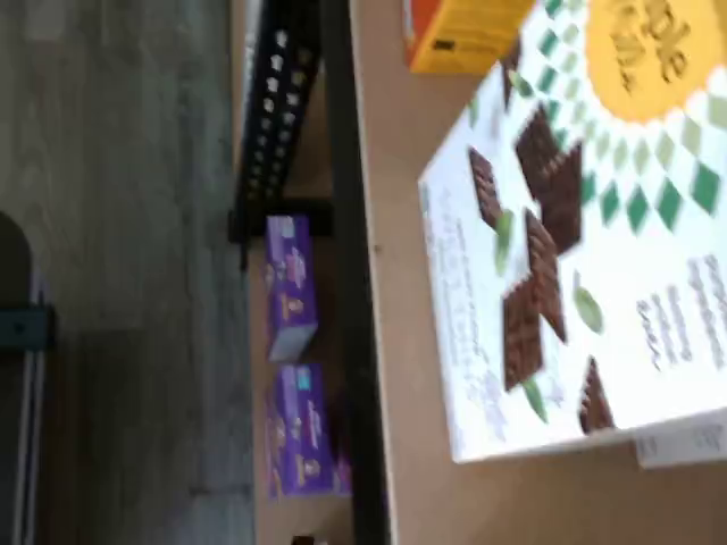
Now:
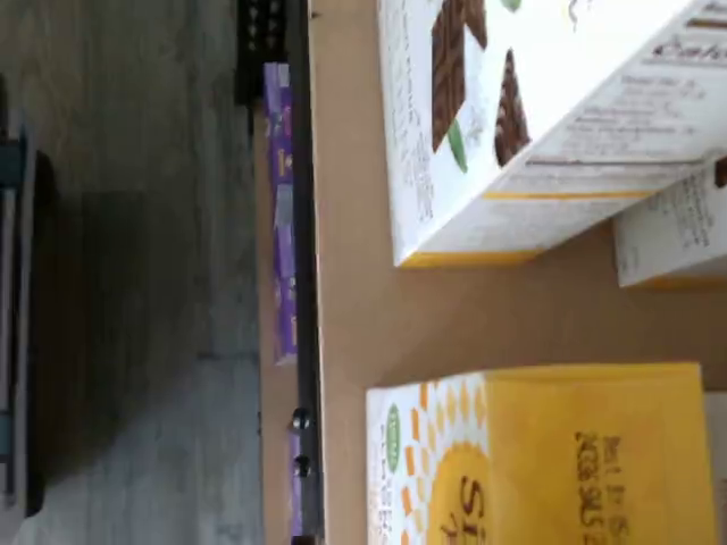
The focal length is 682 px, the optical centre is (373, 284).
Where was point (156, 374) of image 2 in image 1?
[148, 512]
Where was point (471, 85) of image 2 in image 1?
[551, 362]
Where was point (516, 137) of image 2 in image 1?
[601, 420]
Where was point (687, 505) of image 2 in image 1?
out of view
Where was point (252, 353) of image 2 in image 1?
[244, 485]
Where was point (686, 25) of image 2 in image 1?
out of view
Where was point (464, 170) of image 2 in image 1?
[544, 421]
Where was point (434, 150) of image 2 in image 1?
[506, 390]
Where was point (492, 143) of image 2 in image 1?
[576, 415]
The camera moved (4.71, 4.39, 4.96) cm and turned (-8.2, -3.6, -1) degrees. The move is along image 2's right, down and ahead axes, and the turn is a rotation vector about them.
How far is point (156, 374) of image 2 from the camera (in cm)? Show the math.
In image 1: (148, 512)
Lens distortion: small
Without the rotation = (148, 512) rotated by (8.2, 3.6, 1) degrees = (199, 401)
Parallax in x = 199 − 156 = 43 px
Pixels from centre = 199 − 373 = -174 px
Depth = (focal length × move right − pixels from centre × move ahead) / parallax = (682 × 4.71 − (-174) × 4.96) / 43 = (3212.22 − (-863.04)) / 43 = 4075.26 / 43 = 94.8 cm
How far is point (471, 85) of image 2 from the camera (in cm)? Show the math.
In image 1: (551, 362)
Lens distortion: small
Without the rotation = (551, 362) rotated by (8.2, 3.6, 1) degrees = (596, 268)
Parallax in y = 268 − 85 = 183 px
Pixels from centre = 268 − 284 = -16 px
Depth = (focal length × move down − pixels from centre × move ahead) / parallax = (682 × 4.39 − (-16) × 4.96) / 183 = (2993.98 − (-79.36)) / 183 = 3073.34 / 183 = 16.8 cm
